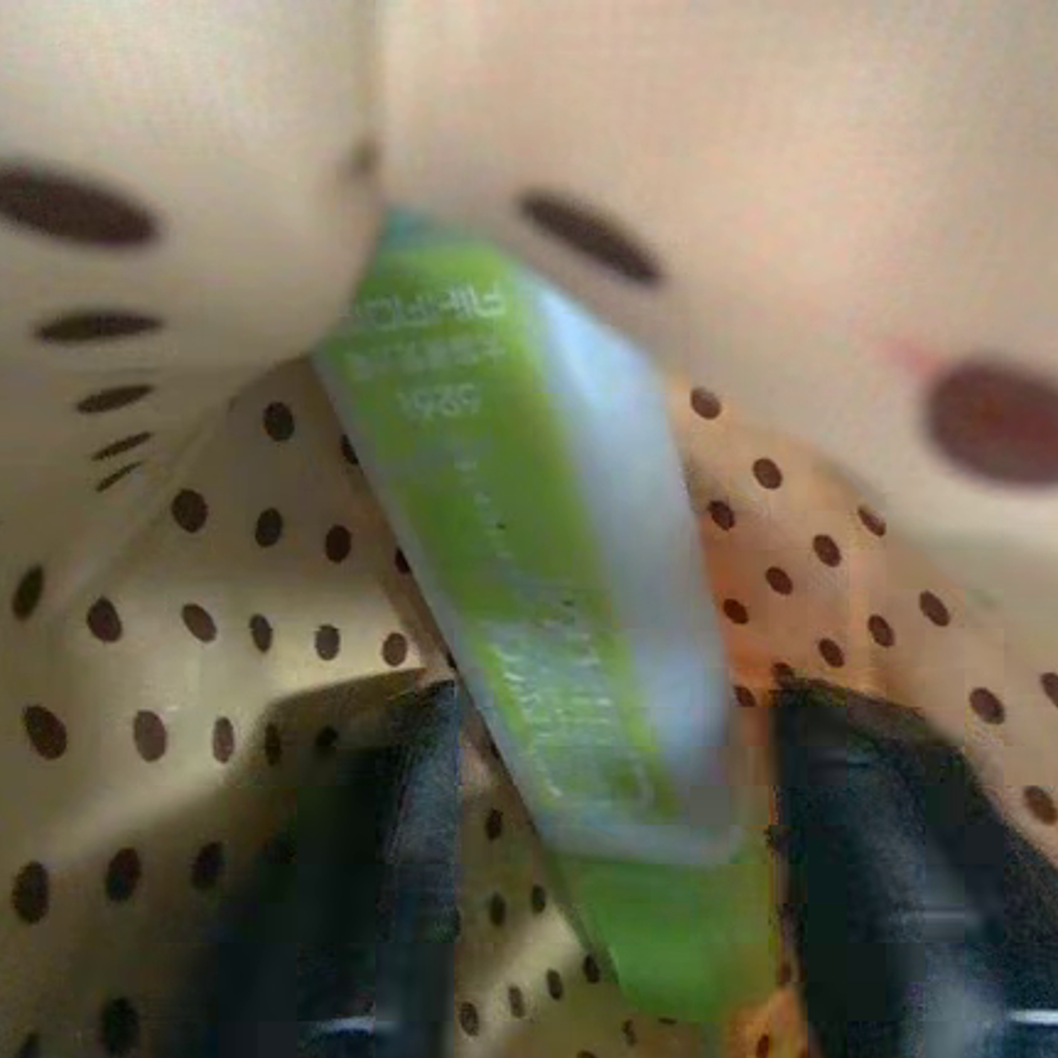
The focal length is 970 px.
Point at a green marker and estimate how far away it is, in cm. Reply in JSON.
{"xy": [509, 428], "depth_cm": 8.0}
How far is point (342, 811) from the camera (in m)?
0.08
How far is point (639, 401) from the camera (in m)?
0.08
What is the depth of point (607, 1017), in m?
0.13
